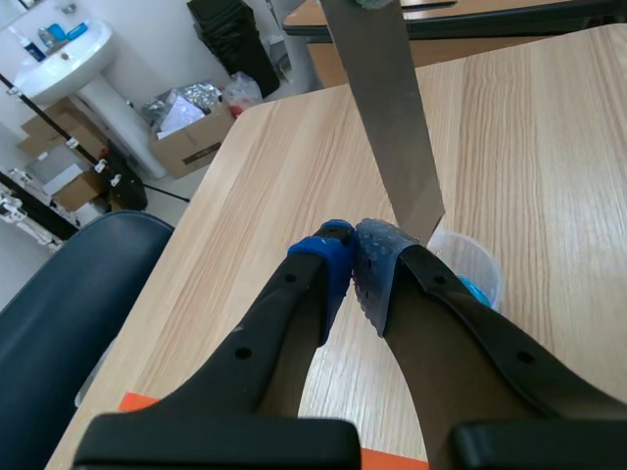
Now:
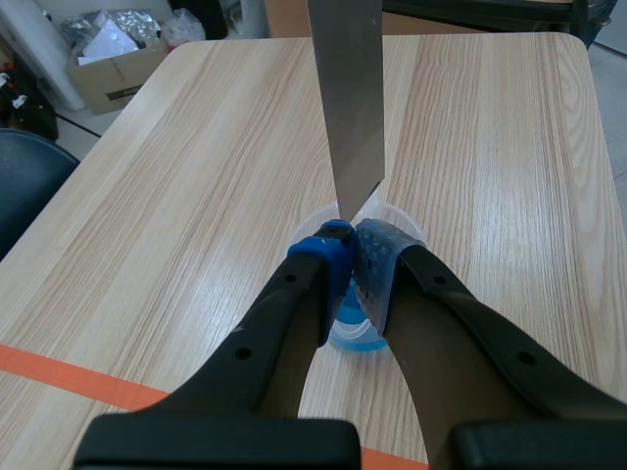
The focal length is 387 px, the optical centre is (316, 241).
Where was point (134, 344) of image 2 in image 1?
hidden
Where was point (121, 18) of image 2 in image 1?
[188, 92]
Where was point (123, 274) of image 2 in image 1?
[223, 323]
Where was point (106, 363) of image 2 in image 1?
hidden
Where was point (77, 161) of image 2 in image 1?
[172, 227]
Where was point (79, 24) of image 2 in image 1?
[155, 105]
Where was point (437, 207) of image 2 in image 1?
[506, 223]
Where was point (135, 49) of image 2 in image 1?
[202, 116]
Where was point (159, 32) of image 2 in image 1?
[220, 97]
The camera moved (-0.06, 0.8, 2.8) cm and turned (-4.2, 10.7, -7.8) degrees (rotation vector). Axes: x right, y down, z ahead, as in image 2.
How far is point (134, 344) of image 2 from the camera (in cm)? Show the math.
Same point in image 1: hidden, so can't triangulate
Estimated depth: about 33.6 cm
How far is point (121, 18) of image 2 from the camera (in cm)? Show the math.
Same point in image 1: (188, 92)
Lens distortion: small
With the camera's turn undone = (188, 92) rotated by (4.2, -10.7, 7.8) degrees = (122, 21)
Disparity in y = 21 - 18 = 3 px, too small to triangulate
Estimated depth: about 186.2 cm
